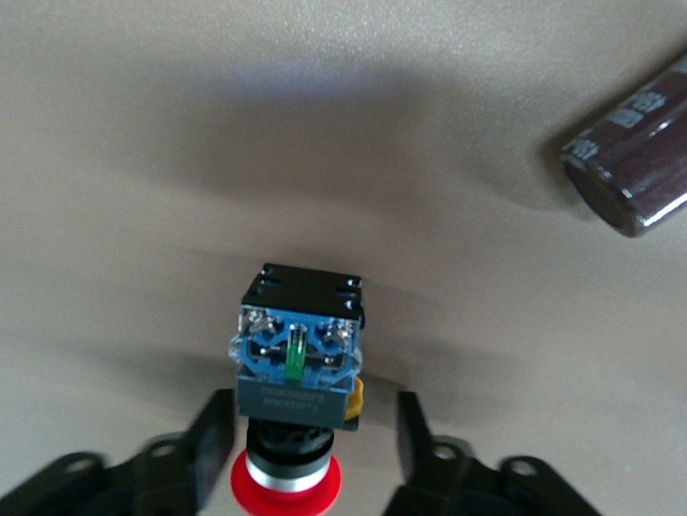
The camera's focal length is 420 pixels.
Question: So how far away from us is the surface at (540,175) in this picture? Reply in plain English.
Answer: I'd say 120 mm.

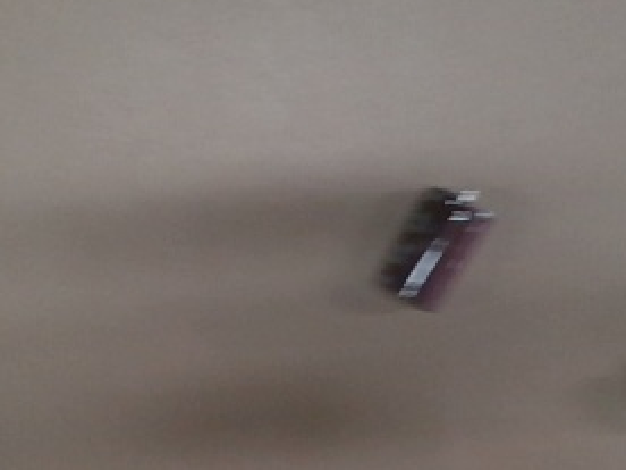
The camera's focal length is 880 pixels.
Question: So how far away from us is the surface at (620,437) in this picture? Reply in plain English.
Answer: I'd say 431 mm.

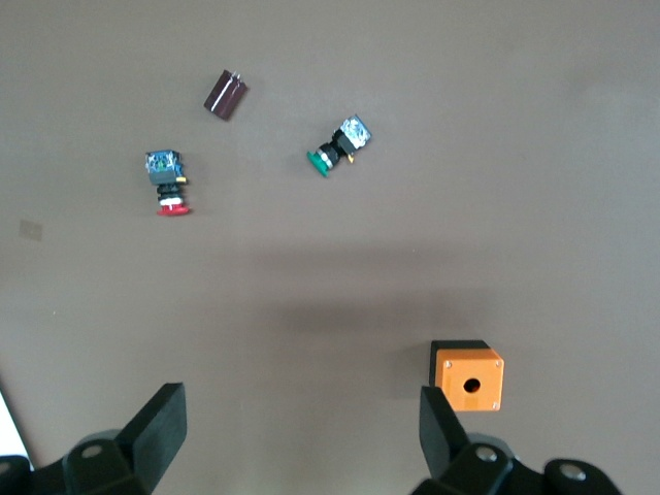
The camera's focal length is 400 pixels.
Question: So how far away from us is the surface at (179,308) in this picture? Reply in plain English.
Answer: I'd say 549 mm.

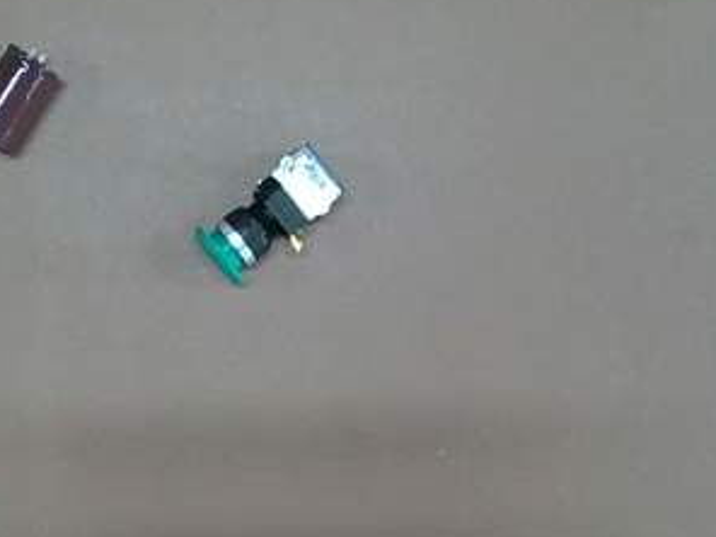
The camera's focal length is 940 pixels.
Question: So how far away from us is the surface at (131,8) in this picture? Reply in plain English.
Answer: I'd say 521 mm.

